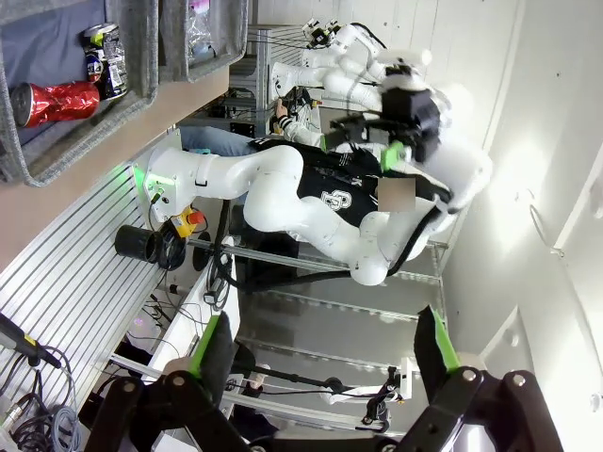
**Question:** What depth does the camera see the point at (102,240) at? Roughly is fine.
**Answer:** The distance from the camera to the point at (102,240) comes out to 0.7 m.

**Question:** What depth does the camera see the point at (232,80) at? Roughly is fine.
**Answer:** The distance from the camera to the point at (232,80) comes out to 1.8 m.

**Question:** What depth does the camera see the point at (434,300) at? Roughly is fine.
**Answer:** The distance from the camera to the point at (434,300) comes out to 3.4 m.

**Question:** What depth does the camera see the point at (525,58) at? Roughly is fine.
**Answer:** The distance from the camera to the point at (525,58) comes out to 2.4 m.

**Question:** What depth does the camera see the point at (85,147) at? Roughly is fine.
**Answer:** The distance from the camera to the point at (85,147) comes out to 0.4 m.

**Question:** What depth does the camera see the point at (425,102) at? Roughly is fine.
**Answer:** The distance from the camera to the point at (425,102) comes out to 0.4 m.

